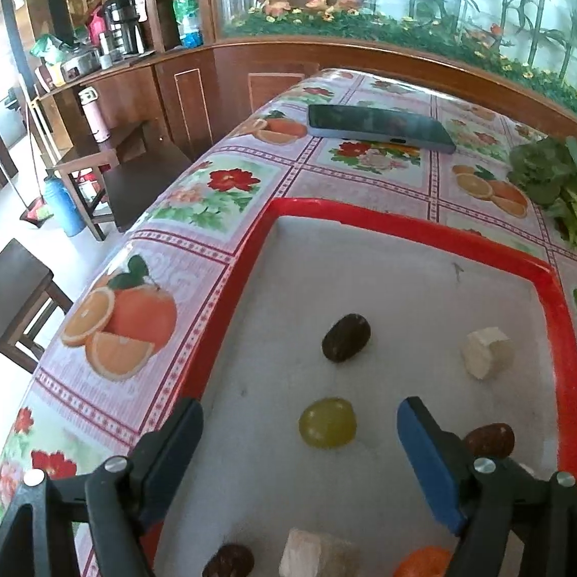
the dark wrinkled oval fruit at (x=347, y=338) real width: 0.7 inches
measured depth of the dark wrinkled oval fruit at (x=347, y=338): 5.9 inches
the dark wrinkled oval fruit at (x=347, y=338) real-world length: 1.1 inches
